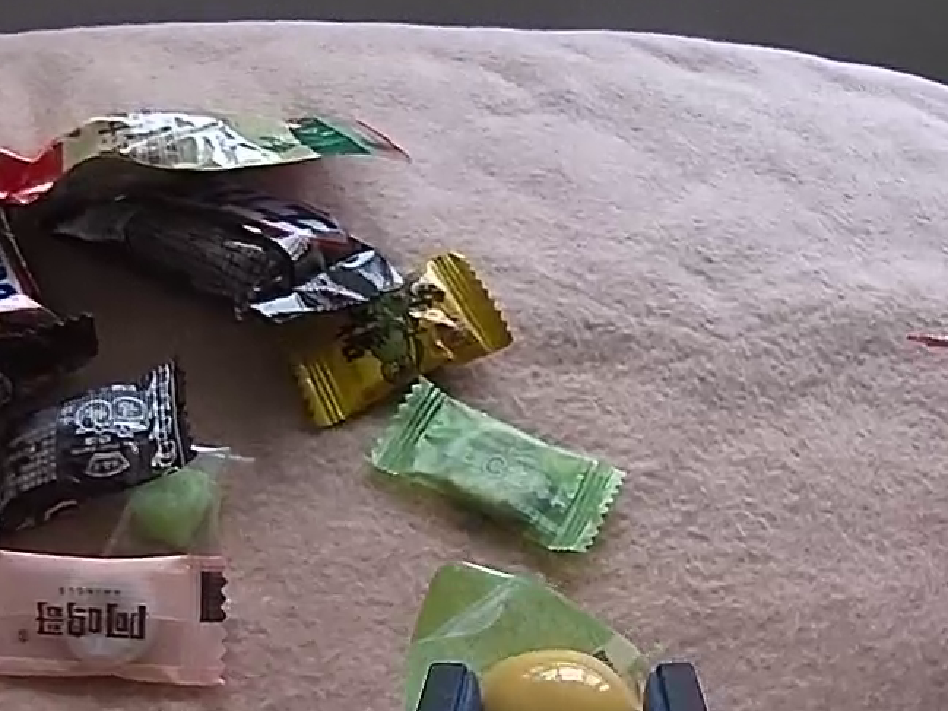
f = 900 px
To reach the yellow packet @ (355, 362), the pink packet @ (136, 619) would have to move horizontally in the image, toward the right.
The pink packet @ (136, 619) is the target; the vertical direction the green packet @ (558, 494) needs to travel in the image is down.
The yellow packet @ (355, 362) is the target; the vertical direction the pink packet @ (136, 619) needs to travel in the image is up.
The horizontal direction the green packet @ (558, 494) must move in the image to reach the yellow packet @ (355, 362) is left.
